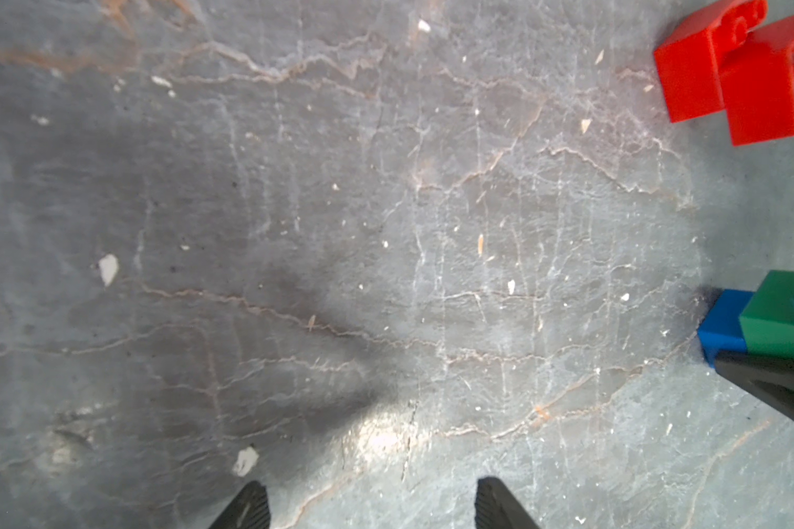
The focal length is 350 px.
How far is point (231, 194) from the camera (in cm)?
9.1
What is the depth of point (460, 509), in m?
0.14
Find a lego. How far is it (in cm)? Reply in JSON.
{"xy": [689, 56], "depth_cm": 14.1}
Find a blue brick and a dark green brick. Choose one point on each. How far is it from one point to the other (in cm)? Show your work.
Blue brick: pixel (720, 334), depth ~ 18.7 cm
Dark green brick: pixel (770, 313), depth ~ 17.1 cm
Gap in the image plane ~ 1.3 cm
Depth gap = 18.7 - 17.1 = 1.6 cm
Distance = sqrt(gap in the image plane**2 + depth gap**2) = sqrt(1.3**2 + 1.6**2) = 2.1 cm
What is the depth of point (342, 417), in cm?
11.3
